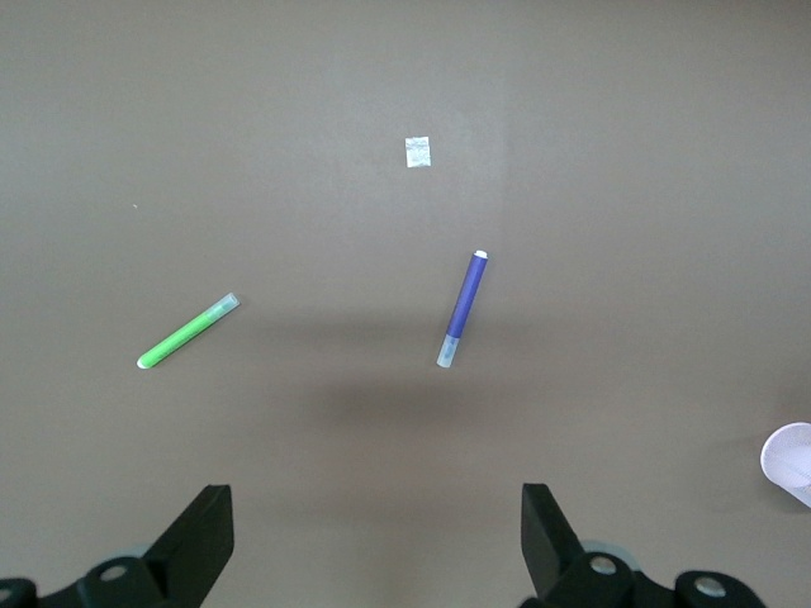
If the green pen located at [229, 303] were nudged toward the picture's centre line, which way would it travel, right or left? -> right
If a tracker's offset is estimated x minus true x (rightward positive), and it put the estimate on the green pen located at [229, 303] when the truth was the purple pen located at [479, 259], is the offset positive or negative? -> negative
